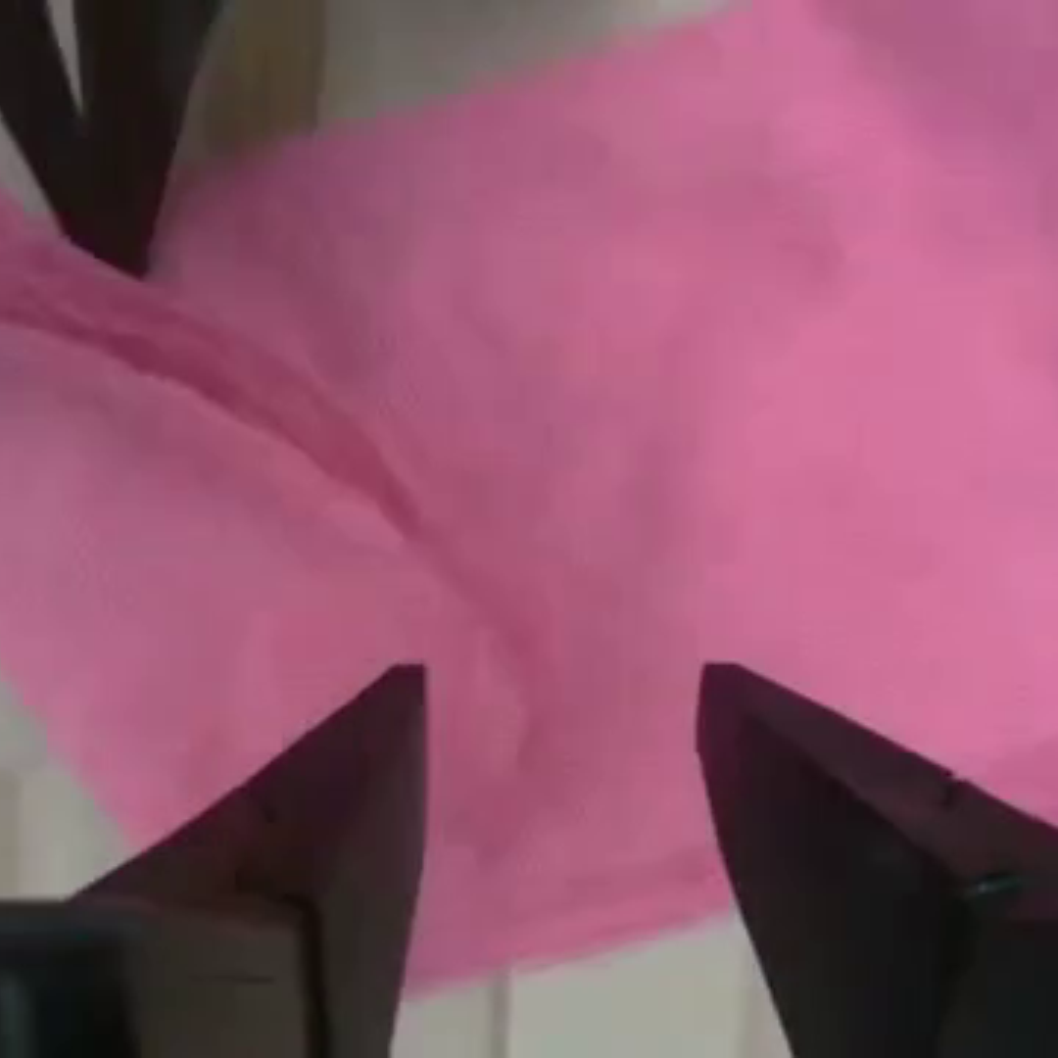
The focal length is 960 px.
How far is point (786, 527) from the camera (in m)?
0.173
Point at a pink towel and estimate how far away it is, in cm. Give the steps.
Location: (636, 368)
Edges: (462, 98), (462, 974)
Size in the image = 974 − 98 = 876 px
Physical size ≈ 16.2 cm
Depth = focal length × physical size ÷ size in the image = 960 × 16.2 ÷ 876 = 17.8 cm
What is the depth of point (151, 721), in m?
0.179
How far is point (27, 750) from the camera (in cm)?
18.0
